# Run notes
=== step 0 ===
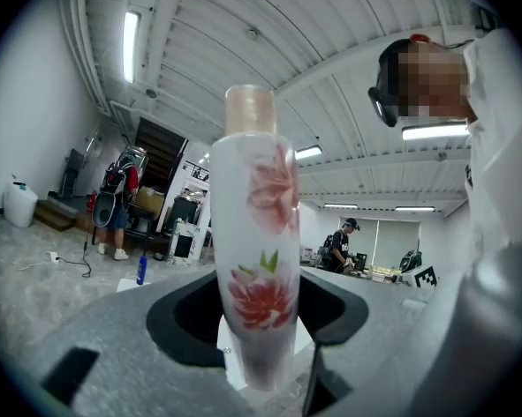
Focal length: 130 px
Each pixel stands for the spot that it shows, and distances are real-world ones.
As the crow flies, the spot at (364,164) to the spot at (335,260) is 1.88 meters.
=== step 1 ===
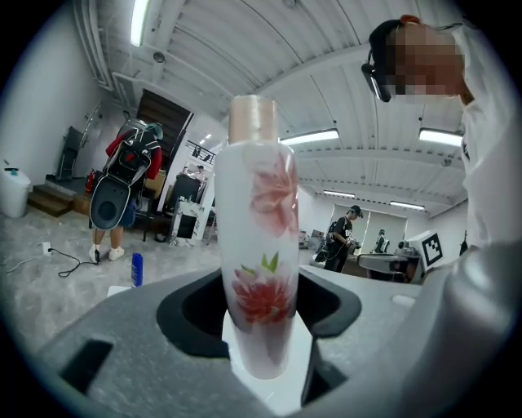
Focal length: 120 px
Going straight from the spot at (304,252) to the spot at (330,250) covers 3.12 meters.
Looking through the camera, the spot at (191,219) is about 2.02 meters away.
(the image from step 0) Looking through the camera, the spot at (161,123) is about 2.16 meters away.
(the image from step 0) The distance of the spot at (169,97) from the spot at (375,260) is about 7.69 meters.
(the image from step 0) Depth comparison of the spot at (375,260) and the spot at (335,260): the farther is the spot at (375,260).
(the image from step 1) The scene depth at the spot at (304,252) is 4.82 meters.
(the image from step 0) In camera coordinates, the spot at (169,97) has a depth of 1.73 meters.
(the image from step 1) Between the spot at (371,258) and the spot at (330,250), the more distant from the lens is the spot at (330,250).
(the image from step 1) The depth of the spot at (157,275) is 1.03 meters.
